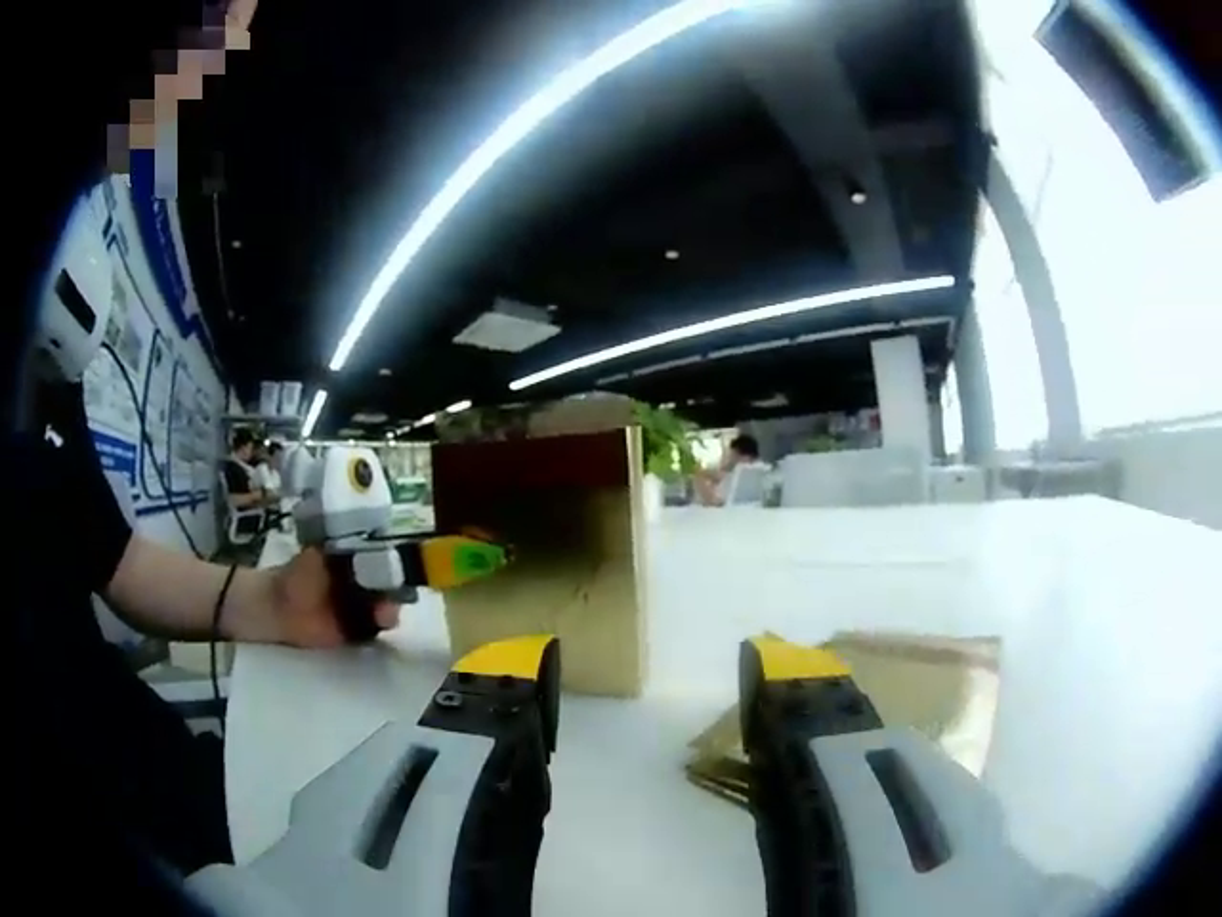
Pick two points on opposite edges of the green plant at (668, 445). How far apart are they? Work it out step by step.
Actual size ~ 18.2 cm
Edges: (661, 407), (675, 478)
Size in the image = sqrt((675 - 661)**2 + (478 - 407)**2) = 72 px
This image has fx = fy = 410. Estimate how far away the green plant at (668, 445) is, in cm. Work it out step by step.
Depth = focal length * actual size / size in the image = 410 * 18.2 / 72 = 103.6 cm
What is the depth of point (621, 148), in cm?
203.4
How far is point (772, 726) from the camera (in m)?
0.067
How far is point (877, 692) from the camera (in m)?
0.162
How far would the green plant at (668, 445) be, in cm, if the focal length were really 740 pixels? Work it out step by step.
Depth = focal length * actual size / size in the image = 740 * 18.2 / 72 = 187.1 cm
